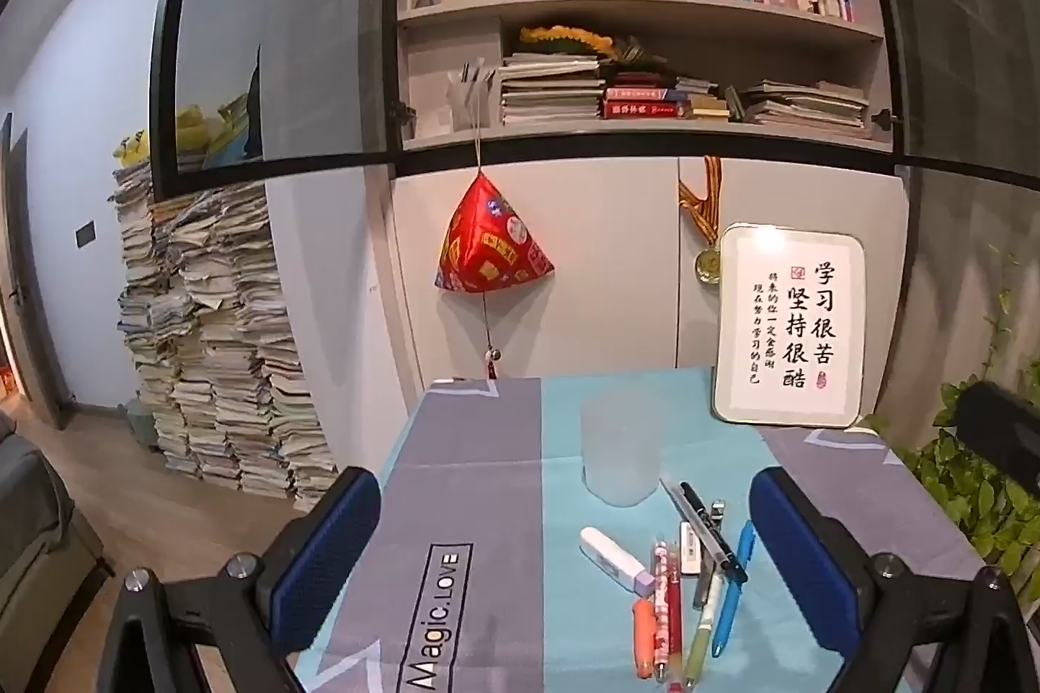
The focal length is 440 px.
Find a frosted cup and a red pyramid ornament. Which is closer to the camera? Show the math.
Frosted cup: at (622, 421), depth ~ 36.8 cm
Red pyramid ornament: at (489, 249), depth ~ 63.7 cm
Depths: 36.8 < 63.7
Closer: frosted cup
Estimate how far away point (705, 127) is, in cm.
70.2
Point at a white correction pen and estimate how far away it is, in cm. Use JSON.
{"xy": [597, 545], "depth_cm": 32.1}
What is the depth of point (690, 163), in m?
0.71
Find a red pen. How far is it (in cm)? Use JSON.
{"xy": [674, 552], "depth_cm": 32.9}
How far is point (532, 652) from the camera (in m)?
0.25
